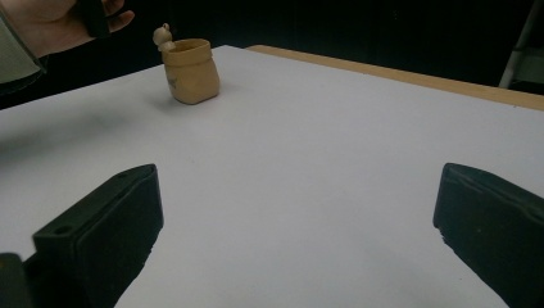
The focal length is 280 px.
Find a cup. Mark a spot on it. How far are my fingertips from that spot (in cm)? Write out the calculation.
Where the fingertips would meet: pixel (293, 170), depth ≈ 11.2 cm
Cup: pixel (190, 72), depth ≈ 39.1 cm
Ahead = object depth - fingertip depth = 39.1 - 11.2 = 27.9 cm
Right of the fingertips ≈ -12.2 cm
Down from the fingertips ≈ -12.1 cm
Total distance = √(ahead² + right² + down²) = √(27.9² + (-12.2)² + (-12.1)²) = 32.8 cm
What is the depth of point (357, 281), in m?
0.171
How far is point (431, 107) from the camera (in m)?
0.344
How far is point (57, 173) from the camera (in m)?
0.297
